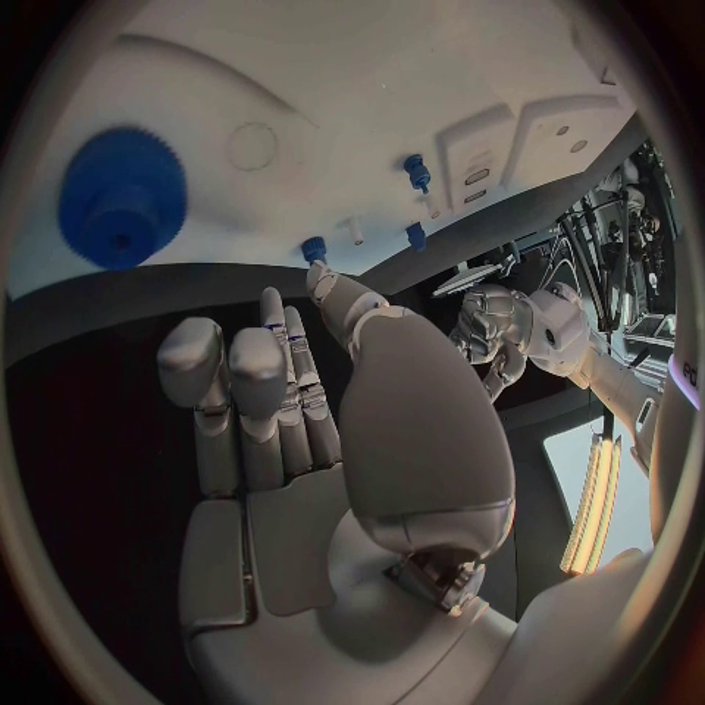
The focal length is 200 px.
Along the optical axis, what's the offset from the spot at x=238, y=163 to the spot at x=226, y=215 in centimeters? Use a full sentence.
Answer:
The depth of the spot at x=226, y=215 exceeds that of the spot at x=238, y=163 by 2.5 centimeters.
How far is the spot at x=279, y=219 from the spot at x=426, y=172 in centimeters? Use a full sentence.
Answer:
The estimated distance from the spot at x=426, y=172 to the spot at x=279, y=219 is 10.2 centimeters.
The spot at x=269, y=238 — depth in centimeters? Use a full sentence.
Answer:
Seen from the camera, the spot at x=269, y=238 lies at a depth of 13.6 centimeters.
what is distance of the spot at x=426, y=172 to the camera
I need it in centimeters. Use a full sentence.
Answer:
The spot at x=426, y=172 lies at roughly 10.2 centimeters from the camera.
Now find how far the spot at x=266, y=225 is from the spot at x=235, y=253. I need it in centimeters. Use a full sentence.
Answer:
The spot at x=235, y=253 and the spot at x=266, y=225 sit about 3.4 centimeters from each other.
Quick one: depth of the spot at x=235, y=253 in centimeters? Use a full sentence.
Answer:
The camera is separated from the spot at x=235, y=253 by 13.1 centimeters.
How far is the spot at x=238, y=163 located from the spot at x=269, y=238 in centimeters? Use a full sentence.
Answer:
distance from the spot at x=238, y=163 to the spot at x=269, y=238 is roughly 6.9 centimeters
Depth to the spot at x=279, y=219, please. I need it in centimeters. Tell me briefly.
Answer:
The scene depth at the spot at x=279, y=219 is 12.1 centimeters.
